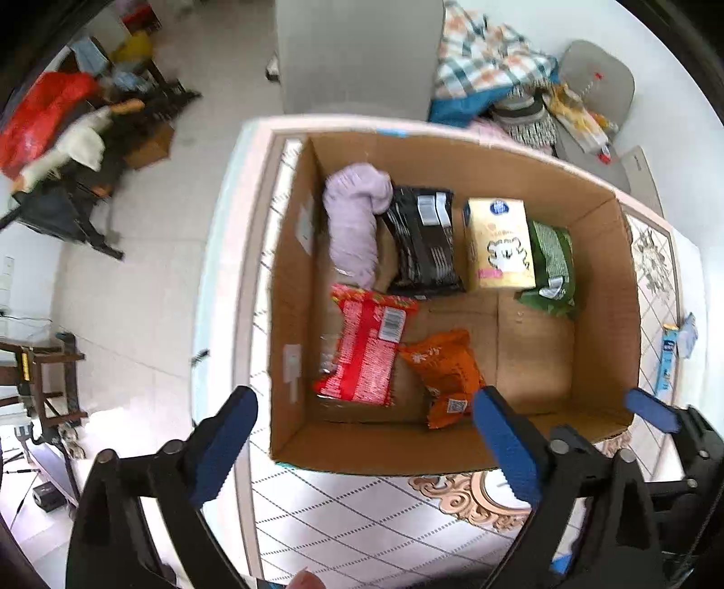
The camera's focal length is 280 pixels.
- how far between the orange packet at (x=445, y=376) and the green packet at (x=554, y=267)
A rough figure will do. Tell me briefly.
- Estimated: 15 centimetres.
- Distance from the red packet at (x=367, y=349) to the point at (x=362, y=207)? A rough figure will do. Tell me briefly.
- About 12 centimetres, straight-line.
- Estimate depth: the red packet at (x=367, y=349). A rough figure will do. Tell me briefly.
- I'd say 22 centimetres.
- Distance, the lilac cloth roll at (x=352, y=222) to the cream tissue pack at (x=500, y=245)? A rough figure will do. Tell me briefly.
- Straight line: 13 centimetres.
- For the log: distance between the point at (x=216, y=475) and the black packet at (x=422, y=239)? A rough figure will do. Tell me briefly.
- It's about 24 centimetres.
- I need to know if the cream tissue pack at (x=500, y=245) is closer than 54 centimetres to the camera.
- yes
